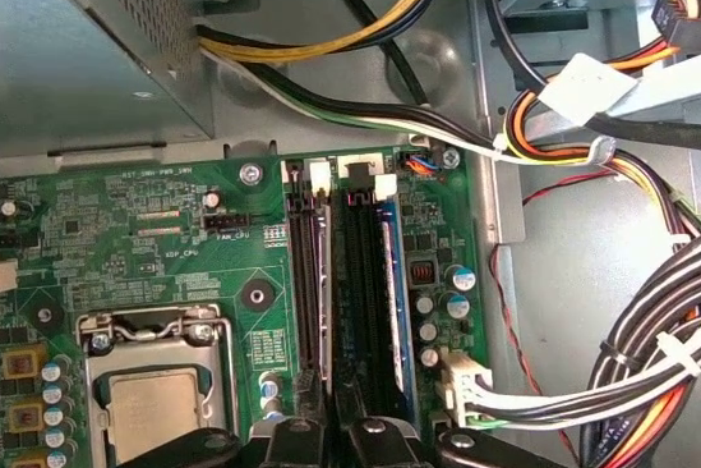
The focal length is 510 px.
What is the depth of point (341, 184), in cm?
17.3
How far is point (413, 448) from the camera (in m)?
0.094
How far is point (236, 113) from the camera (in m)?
0.193
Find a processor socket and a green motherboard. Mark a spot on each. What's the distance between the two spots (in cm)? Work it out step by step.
Processor socket: pixel (153, 363), depth ≈ 17.4 cm
Green motherboard: pixel (88, 316), depth ≈ 17.7 cm
Offset across the image ≈ 2.8 cm
Depth offset = 17.7 − 17.4 = 0.3 cm
Straight-line distance = √(offset across the image² + depth offset²) = √(2.8² + 0.3²) = 2.8 cm
